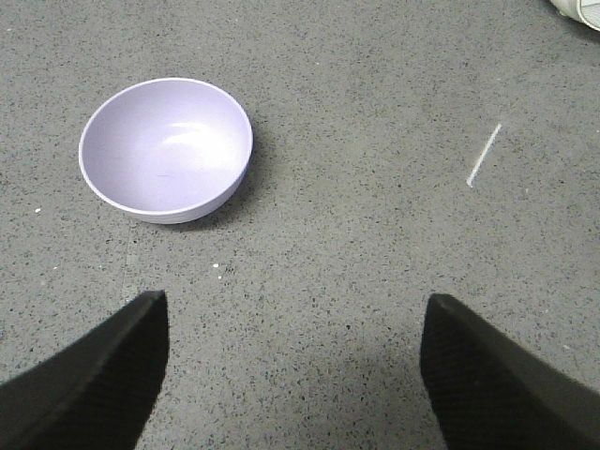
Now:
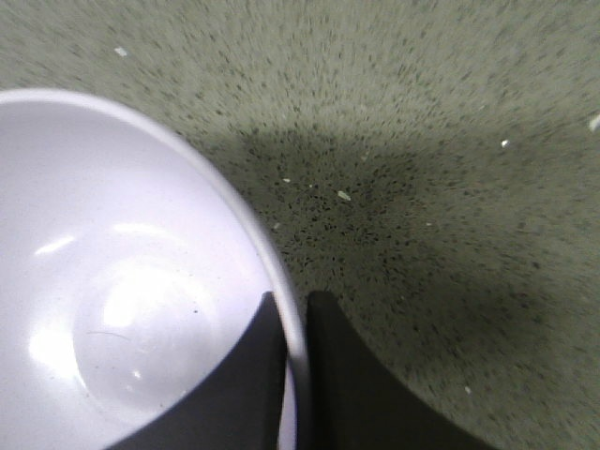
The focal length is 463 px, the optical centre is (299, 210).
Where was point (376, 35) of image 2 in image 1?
[282, 67]
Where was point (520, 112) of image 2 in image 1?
[357, 98]
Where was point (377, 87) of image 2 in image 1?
[283, 89]
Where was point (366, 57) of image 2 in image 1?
[277, 76]
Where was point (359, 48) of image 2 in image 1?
[273, 72]
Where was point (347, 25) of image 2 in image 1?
[267, 63]
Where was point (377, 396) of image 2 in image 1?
on the gripper
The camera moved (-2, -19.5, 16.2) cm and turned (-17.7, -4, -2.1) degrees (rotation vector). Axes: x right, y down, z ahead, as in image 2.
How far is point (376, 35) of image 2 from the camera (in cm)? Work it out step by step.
In image 1: (282, 67)
Lens distortion: small
Corrected for the turn = (282, 67) rotated by (17.7, 4, 2.1) degrees = (324, -113)
Parallax in y = -113 - 35 = -148 px
Pixels from centre = -113 - 210 = -323 px
Depth = (focal length · move down - pixels from centre · move ahead) / parallax = (463 · (-19.5) - (-323) · 16.2) / (-148) = (-9028.5 - (-5232.6)) / (-148) = -3795.9 / (-148) = 25.6 cm
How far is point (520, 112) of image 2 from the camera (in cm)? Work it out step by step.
In image 1: (357, 98)
Lens distortion: small
Corrected for the turn = (357, 98) rotated by (17.7, 4, 2.1) degrees = (408, -71)
Parallax in y = -71 - 112 = -183 px
Pixels from centre = -71 - 210 = -281 px
Depth = (focal length · move down - pixels from centre · move ahead) / parallax = (463 · (-19.5) - (-281) · 16.2) / (-183) = (-9028.5 - (-4552.2)) / (-183) = -4476.3 / (-183) = 24.5 cm
